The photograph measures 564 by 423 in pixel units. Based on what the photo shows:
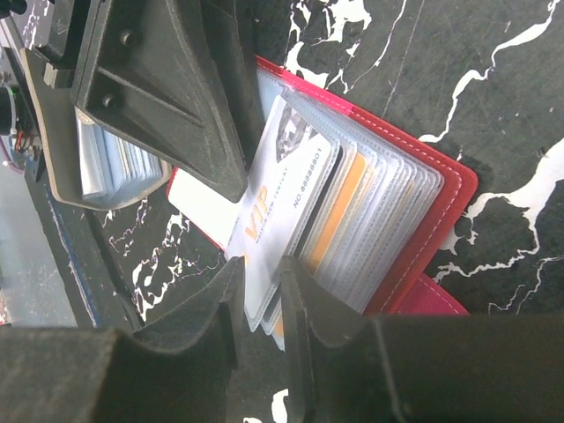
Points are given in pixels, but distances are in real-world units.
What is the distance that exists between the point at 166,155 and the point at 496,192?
0.427ft

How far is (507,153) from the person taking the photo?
0.405ft

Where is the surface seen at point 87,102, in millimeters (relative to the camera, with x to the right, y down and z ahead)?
(-84, -47, 161)

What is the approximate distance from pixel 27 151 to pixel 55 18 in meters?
0.395

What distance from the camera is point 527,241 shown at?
4.81 inches

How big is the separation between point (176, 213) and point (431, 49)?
186 millimetres

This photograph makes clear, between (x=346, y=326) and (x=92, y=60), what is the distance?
0.474 ft

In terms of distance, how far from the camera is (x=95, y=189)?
25.2cm

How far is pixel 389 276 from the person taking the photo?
14.4 cm

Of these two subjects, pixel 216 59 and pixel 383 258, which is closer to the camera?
pixel 383 258

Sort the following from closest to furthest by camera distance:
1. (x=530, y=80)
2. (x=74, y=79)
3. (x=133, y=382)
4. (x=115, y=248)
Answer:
(x=133, y=382), (x=530, y=80), (x=74, y=79), (x=115, y=248)

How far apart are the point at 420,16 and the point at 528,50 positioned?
38mm

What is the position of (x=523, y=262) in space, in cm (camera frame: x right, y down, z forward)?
(7.7, 1.6, 12.4)

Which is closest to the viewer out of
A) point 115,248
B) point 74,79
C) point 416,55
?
point 416,55

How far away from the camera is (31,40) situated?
430 millimetres

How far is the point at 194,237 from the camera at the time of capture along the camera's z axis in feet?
0.815

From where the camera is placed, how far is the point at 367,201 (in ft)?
0.414

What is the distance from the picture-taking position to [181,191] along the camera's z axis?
226 mm

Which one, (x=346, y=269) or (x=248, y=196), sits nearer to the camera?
(x=346, y=269)

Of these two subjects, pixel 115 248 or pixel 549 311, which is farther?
pixel 115 248

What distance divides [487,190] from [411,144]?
0.101 feet

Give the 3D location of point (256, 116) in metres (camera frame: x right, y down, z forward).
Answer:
(-0.012, -0.045, 0.180)

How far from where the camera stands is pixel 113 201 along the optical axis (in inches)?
10.68
